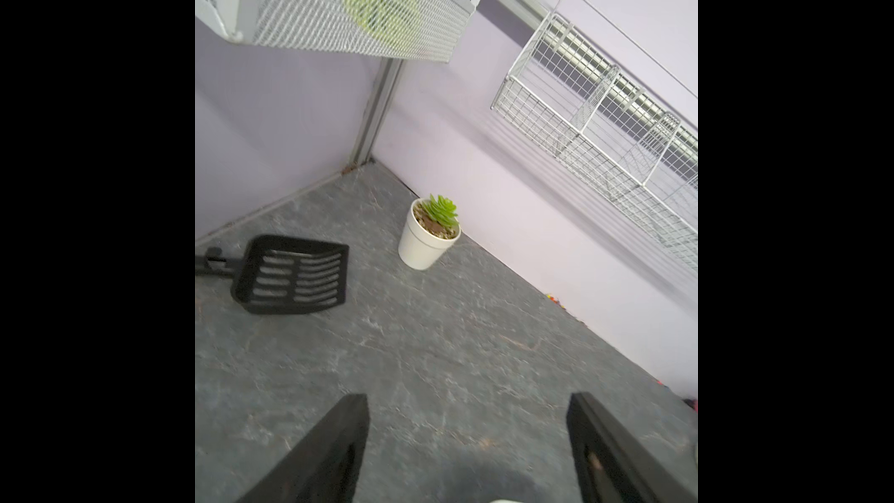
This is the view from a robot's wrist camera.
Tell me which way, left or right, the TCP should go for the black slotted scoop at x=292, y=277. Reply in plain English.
left
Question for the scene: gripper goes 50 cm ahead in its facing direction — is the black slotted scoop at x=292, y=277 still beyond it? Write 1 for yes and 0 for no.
0
